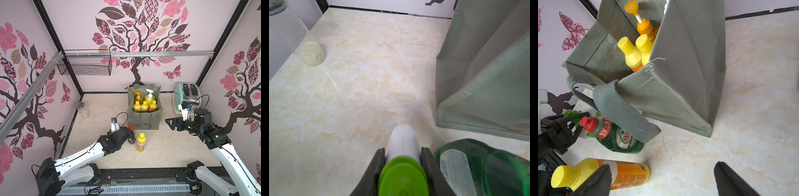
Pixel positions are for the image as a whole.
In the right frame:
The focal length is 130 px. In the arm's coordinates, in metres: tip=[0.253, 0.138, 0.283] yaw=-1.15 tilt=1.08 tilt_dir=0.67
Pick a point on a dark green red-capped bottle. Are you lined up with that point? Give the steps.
Dark green red-capped bottle: at (614, 135)
Spot straight below the gripper: (710, 180)
Error right in the picture ≈ -0.203 m
Error up in the picture ≈ 0.090 m
Picture right, in the arm's axes = (cos(yaw), sin(yaw)) = (cos(-1.15), sin(-1.15)) = (0.408, -0.913)
Picture up, in the arm's axes = (-sin(yaw), cos(yaw)) = (0.913, 0.408)
Move = error right × picture right + error up × picture up = -0.203 × (0.408, -0.913) + 0.090 × (0.913, 0.408) = (-0.001, 0.222) m
Goal = tip + move = (0.253, 0.138) + (-0.001, 0.222) = (0.252, 0.360) m
Length of the move = √((-0.001)² + 0.222²) = 0.222 m
Lined up (within 0.02 m)? 0.222 ≥ 0.02, so no
